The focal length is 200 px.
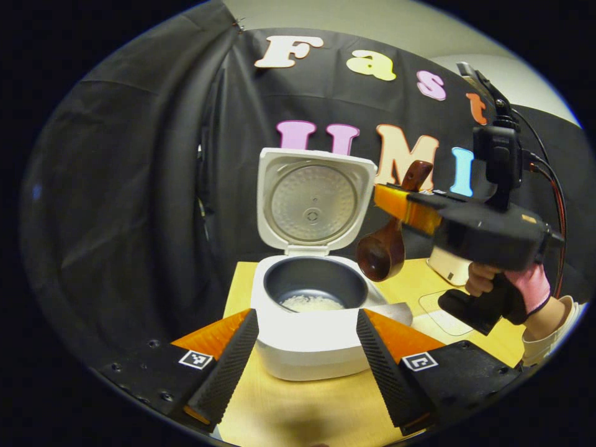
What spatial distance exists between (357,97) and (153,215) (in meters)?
0.844

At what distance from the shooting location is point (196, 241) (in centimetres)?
63.9

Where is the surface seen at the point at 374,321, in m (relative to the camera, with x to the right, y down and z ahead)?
(0.052, 0.077, 0.114)

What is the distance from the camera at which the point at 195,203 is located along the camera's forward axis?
2.020 ft

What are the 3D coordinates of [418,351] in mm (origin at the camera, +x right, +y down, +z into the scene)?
(61, 75, 67)

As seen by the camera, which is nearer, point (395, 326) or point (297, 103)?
point (395, 326)

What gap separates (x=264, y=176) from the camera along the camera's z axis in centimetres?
34.2

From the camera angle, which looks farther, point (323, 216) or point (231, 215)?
point (231, 215)

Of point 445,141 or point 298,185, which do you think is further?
point 445,141

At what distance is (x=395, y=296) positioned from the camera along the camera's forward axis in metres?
0.514

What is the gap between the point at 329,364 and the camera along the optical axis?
0.654 ft

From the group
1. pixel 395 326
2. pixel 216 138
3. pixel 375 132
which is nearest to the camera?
pixel 395 326

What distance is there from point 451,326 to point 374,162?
2.238 ft

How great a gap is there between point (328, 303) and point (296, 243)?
0.178m

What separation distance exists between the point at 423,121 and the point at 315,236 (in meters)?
0.755

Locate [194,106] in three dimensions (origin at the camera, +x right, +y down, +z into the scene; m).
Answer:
(-0.348, -0.436, 0.476)

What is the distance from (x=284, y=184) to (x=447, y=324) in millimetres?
567

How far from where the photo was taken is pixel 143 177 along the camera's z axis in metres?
0.366

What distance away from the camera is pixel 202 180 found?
62.3 centimetres

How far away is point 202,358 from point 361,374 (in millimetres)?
337

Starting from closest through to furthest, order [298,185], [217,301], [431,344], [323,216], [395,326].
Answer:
[431,344]
[395,326]
[298,185]
[323,216]
[217,301]

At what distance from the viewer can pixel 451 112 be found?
0.578 meters

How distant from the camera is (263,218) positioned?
1.263ft
